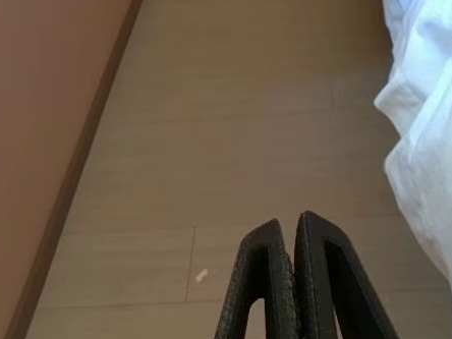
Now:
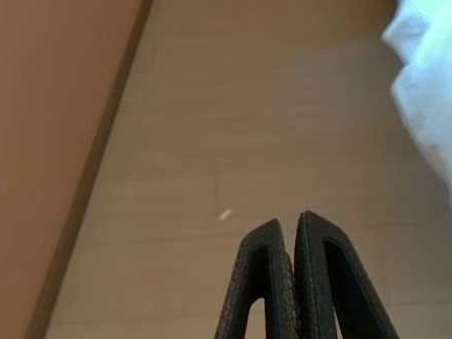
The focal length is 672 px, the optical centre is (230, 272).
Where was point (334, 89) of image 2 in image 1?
[322, 129]
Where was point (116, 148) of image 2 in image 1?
[86, 195]
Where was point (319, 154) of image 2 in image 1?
[305, 205]
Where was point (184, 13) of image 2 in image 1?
[165, 41]
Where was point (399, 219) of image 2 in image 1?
[392, 285]
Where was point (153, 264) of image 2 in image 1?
[119, 335]
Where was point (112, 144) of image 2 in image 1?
[81, 190]
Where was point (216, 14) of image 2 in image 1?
[199, 42]
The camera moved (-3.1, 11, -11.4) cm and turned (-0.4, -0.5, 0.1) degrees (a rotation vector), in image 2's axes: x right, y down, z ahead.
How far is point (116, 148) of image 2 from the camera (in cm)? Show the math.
In image 1: (86, 195)
Lens distortion: small
Without the rotation = (86, 195) rotated by (0.4, 0.5, -0.1) degrees = (92, 191)
Parallax in y = 191 - 148 = 43 px
Pixels from centre = 191 - 272 = -81 px
Depth = (focal length · move down - pixels from centre · move ahead) / parallax = (672 · 11 - (-81) · (-11.4)) / 43 = (7392 - 923.4) / 43 = 6468.6 / 43 = 150.4 cm
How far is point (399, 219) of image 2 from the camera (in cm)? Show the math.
In image 1: (392, 285)
Lens distortion: small
Without the rotation = (392, 285) rotated by (0.4, 0.5, -0.1) degrees = (398, 280)
Parallax in y = 280 - 219 = 61 px
Pixels from centre = 280 - 272 = 8 px
Depth = (focal length · move down - pixels from centre · move ahead) / parallax = (672 · 11 - 8 · (-11.4)) / 61 = (7392 - (-91.2)) / 61 = 7483.2 / 61 = 122.7 cm
